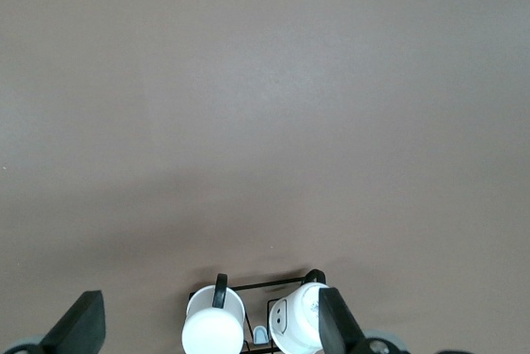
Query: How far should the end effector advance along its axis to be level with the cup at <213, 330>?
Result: Looks like 34.2 cm.
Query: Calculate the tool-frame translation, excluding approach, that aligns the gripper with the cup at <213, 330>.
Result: Shift 1.9 cm left and 22.7 cm down.
